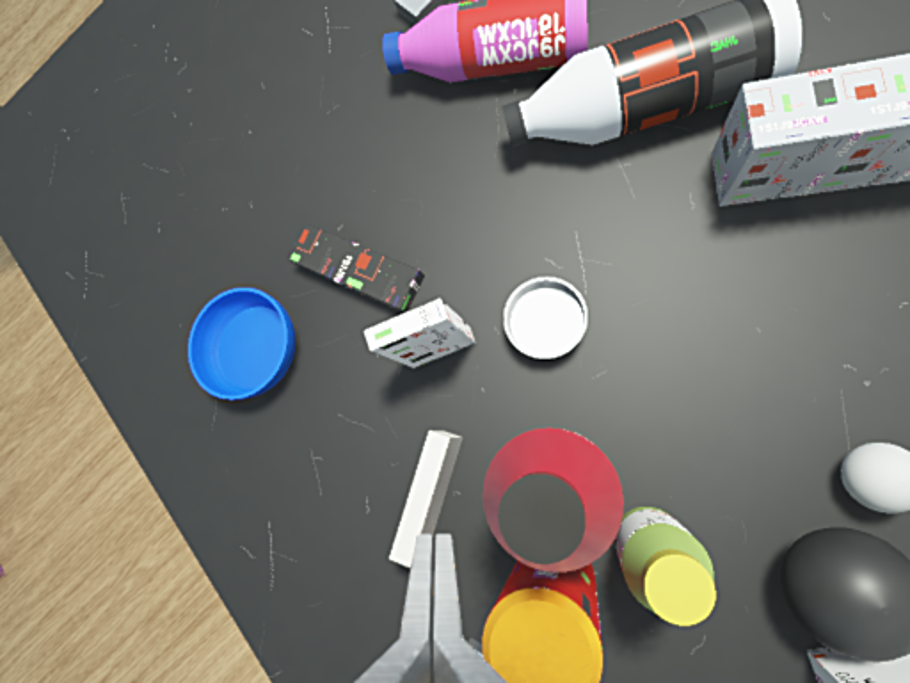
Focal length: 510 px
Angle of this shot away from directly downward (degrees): 17
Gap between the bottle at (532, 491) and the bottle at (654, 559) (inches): 0.6
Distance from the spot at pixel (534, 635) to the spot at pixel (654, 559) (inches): 2.7
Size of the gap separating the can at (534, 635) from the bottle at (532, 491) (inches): 0.3
